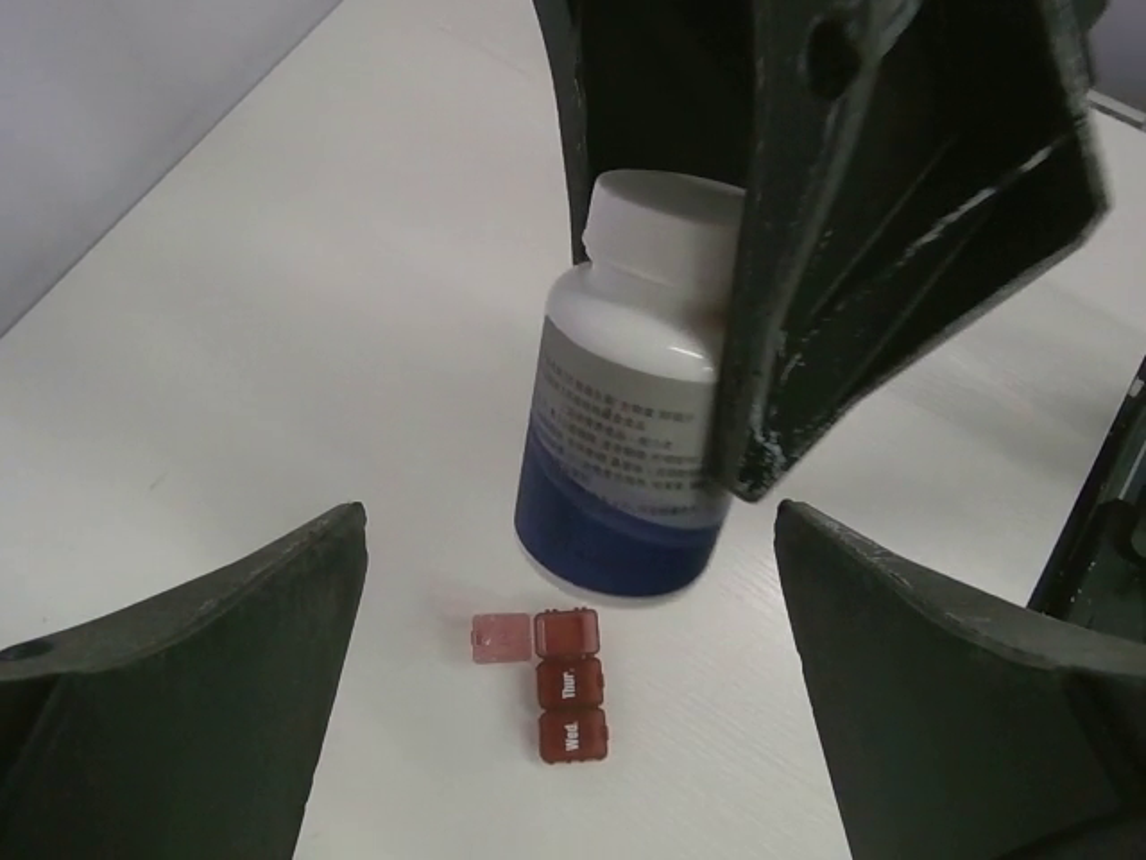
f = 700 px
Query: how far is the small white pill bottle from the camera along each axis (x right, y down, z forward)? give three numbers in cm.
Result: (0.8, 1.7, 14.6)
